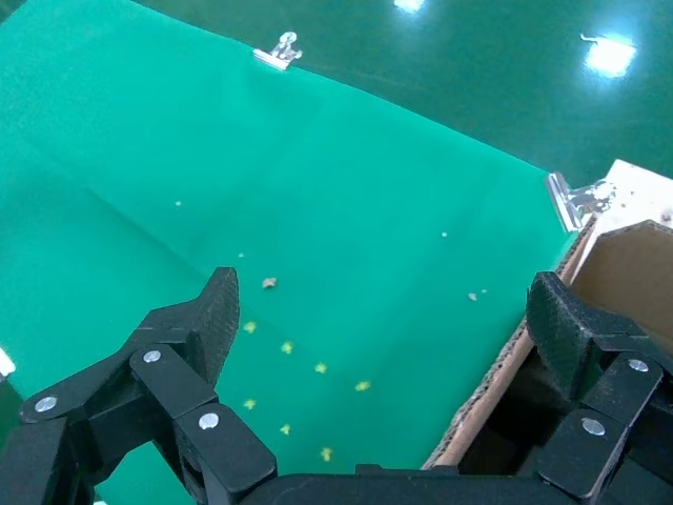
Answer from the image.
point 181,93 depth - 80.1 centimetres
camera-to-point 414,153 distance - 62.3 centimetres
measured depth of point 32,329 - 72.6 centimetres
